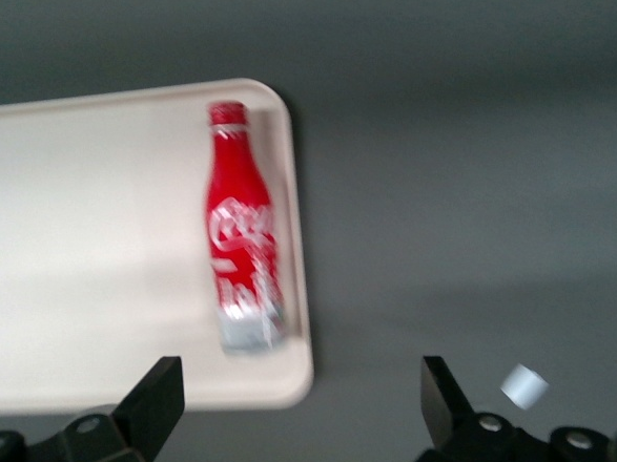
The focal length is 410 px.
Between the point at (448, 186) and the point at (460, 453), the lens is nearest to the point at (460, 453).
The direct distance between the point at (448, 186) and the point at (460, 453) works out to 26 cm.
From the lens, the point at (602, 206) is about 31 cm away.
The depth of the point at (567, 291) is 32 cm.
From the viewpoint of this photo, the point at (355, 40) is 31 cm away.
